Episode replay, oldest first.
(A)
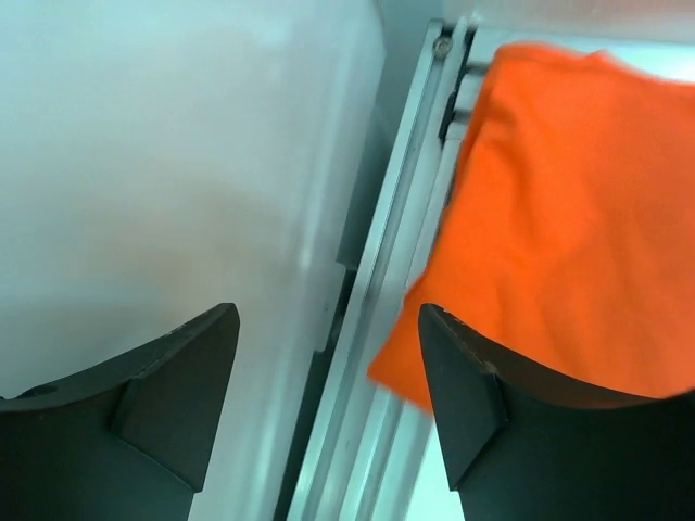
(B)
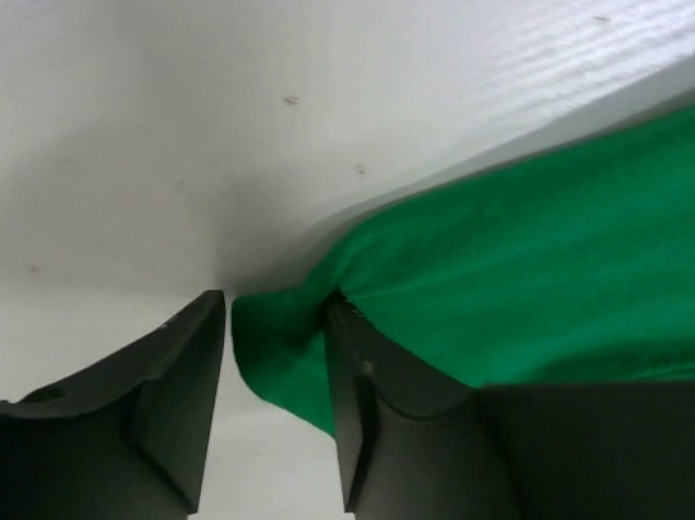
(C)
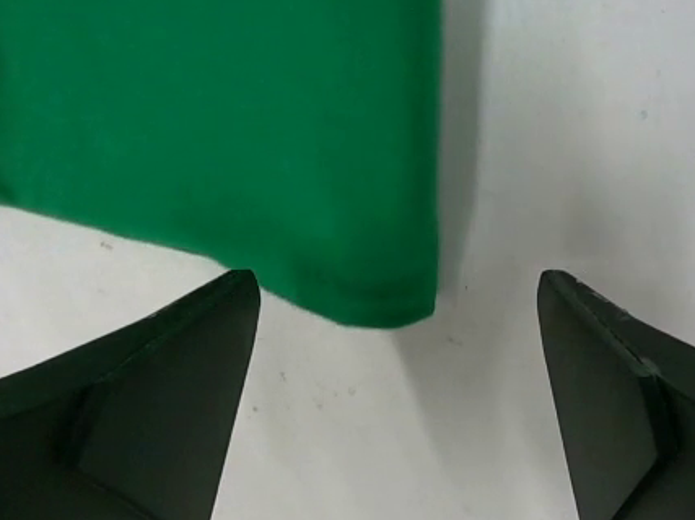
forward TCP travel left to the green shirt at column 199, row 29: 5.7cm
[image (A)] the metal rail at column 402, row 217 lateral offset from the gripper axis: right by 4.3cm
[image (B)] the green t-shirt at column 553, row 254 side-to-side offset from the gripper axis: right by 7.4cm
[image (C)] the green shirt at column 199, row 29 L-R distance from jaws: left by 5.0cm
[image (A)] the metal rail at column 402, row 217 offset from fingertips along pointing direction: 10.6cm
